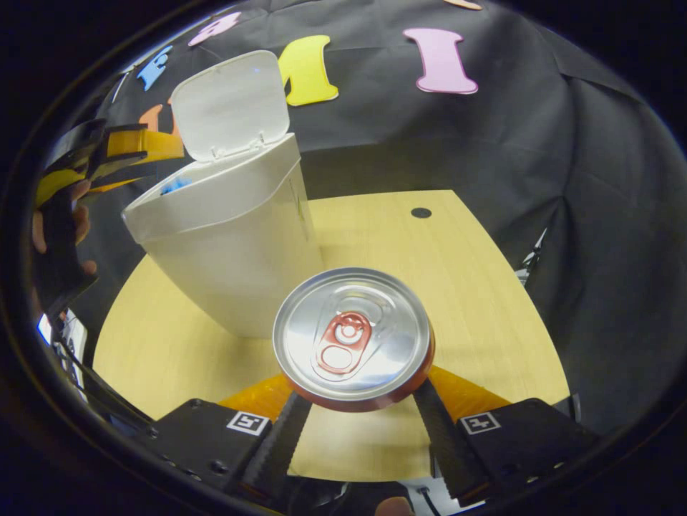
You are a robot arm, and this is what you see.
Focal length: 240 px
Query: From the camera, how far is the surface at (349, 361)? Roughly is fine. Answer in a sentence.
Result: The distance between the lens and the surface at (349, 361) is 0.08 m.
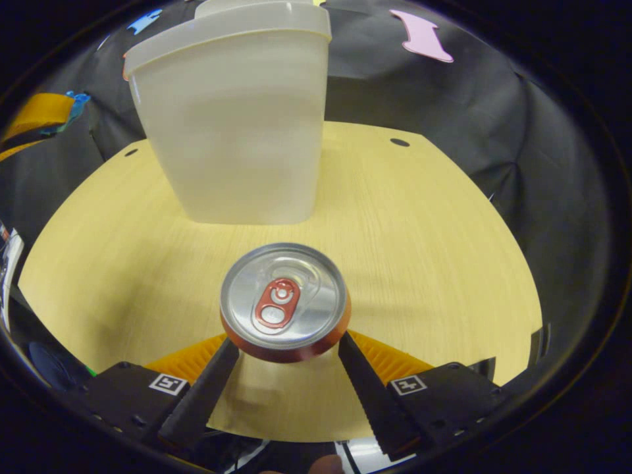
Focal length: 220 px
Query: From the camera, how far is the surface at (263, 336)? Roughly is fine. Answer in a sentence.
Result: The distance between the lens and the surface at (263, 336) is 0.08 m.
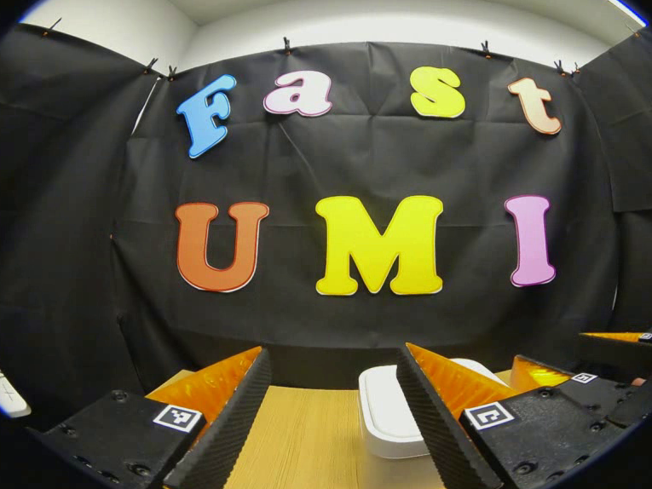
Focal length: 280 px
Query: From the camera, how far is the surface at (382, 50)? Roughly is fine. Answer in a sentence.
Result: The distance between the lens and the surface at (382, 50) is 0.70 m.
